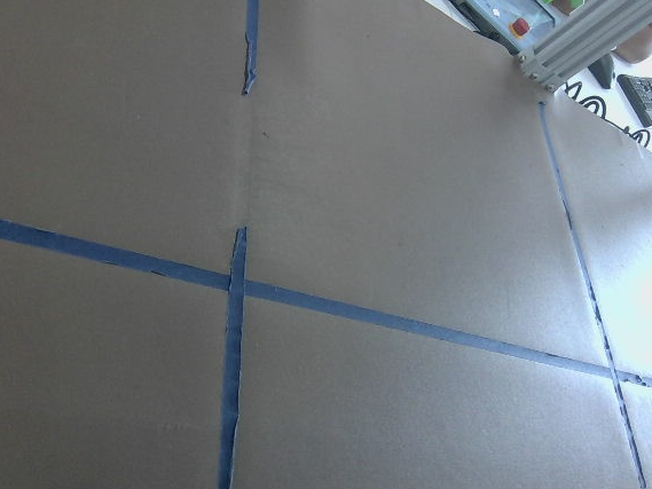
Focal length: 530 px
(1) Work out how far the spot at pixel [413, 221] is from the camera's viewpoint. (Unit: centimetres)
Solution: Around 42.9 centimetres
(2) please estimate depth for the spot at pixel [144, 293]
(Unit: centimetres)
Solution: Around 27.7 centimetres
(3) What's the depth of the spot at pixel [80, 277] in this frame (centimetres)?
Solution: Around 26.1 centimetres
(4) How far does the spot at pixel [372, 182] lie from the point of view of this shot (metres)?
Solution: Around 0.419 metres
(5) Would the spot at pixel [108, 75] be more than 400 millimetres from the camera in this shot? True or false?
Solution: False
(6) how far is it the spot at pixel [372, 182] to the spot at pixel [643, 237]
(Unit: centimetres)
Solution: Around 45.3 centimetres
